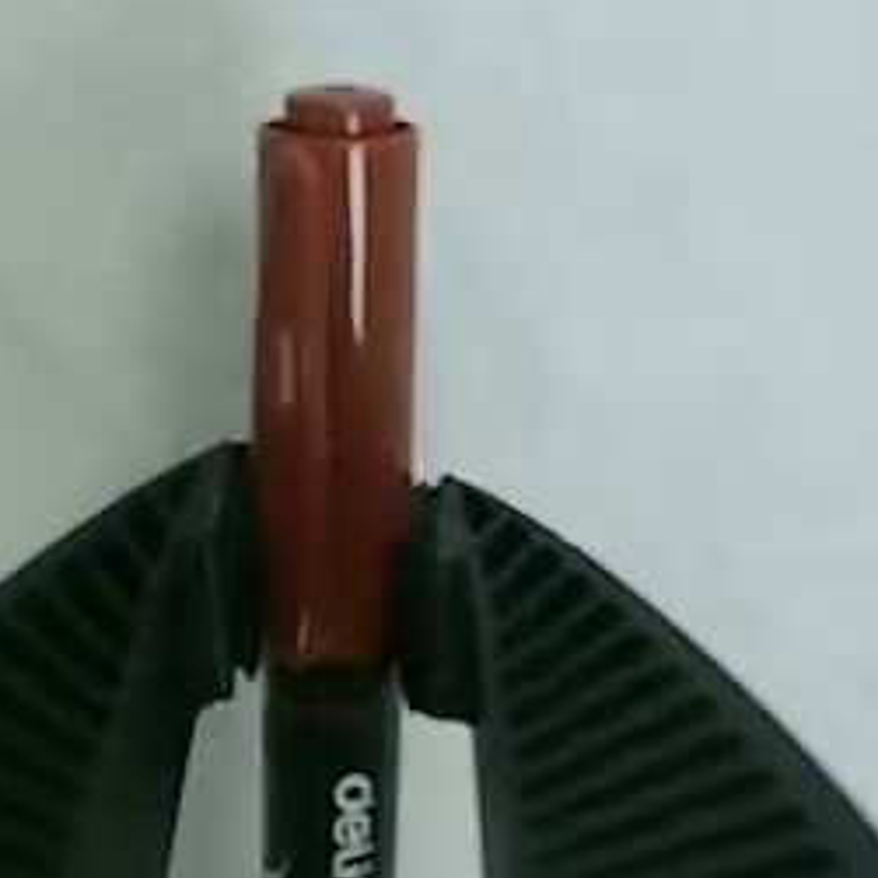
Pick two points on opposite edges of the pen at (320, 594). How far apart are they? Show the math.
Physical size ≈ 1.0 cm
Opposite edges: (263, 593), (389, 596)
Apparent size = √((389 - 263)² + (596 - 593)²) = 126 px
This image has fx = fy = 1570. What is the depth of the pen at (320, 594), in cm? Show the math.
Depth = focal length × physical size / apparent size = 1570 × 1.0 / 126 = 12.5 cm
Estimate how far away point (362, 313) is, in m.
0.13
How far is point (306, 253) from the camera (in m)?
0.12
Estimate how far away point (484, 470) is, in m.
0.16
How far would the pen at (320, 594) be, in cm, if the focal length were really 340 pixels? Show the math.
Depth = focal length × physical size / apparent size = 340 × 1.0 / 126 = 2.7 cm
